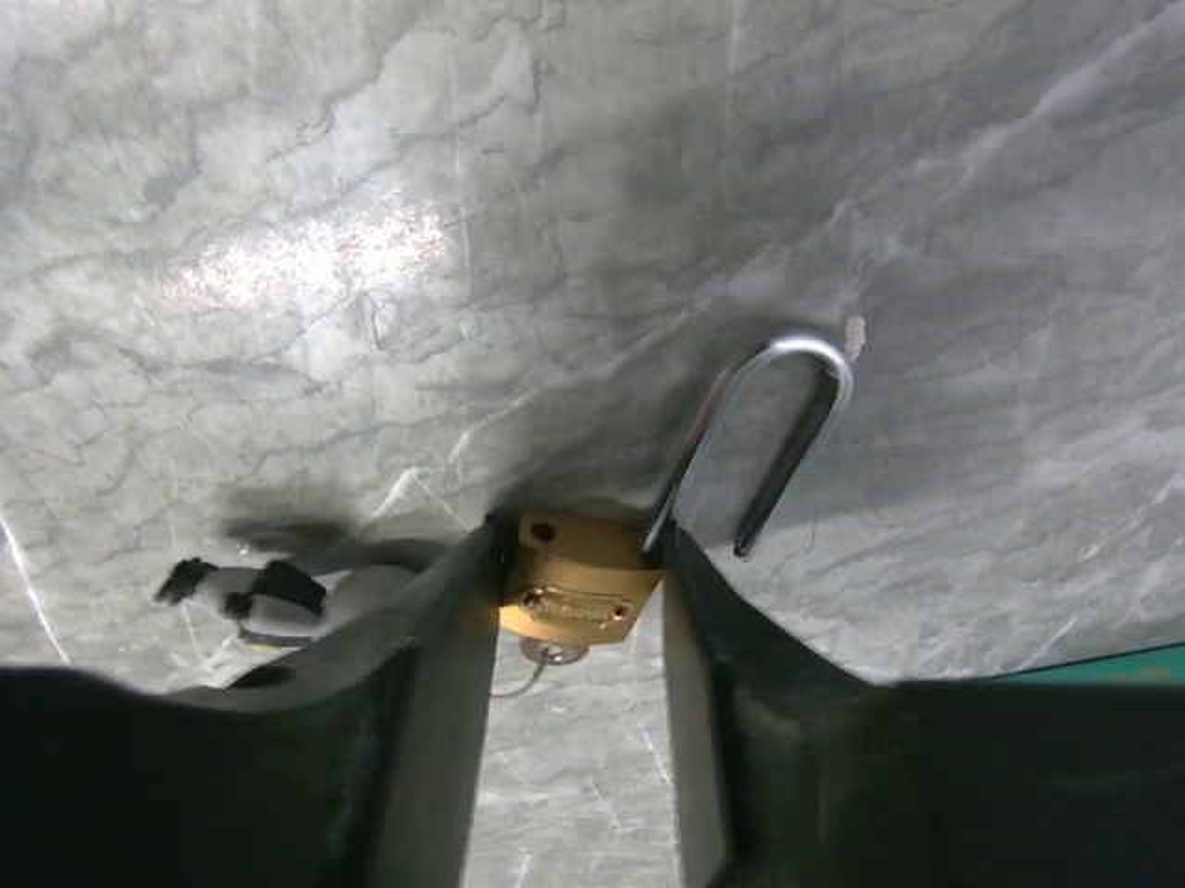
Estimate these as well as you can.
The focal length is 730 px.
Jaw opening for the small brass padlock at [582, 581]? 1.1 inches.
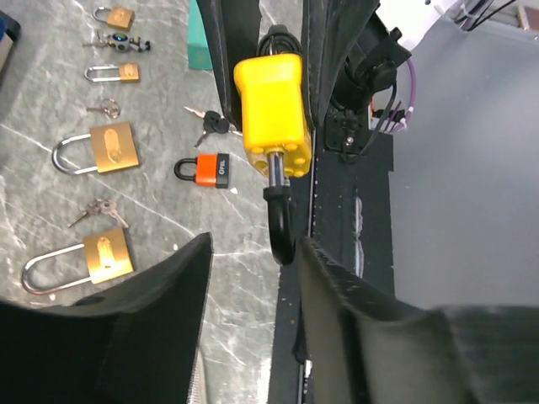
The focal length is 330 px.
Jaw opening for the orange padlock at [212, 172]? 1.6 inches.
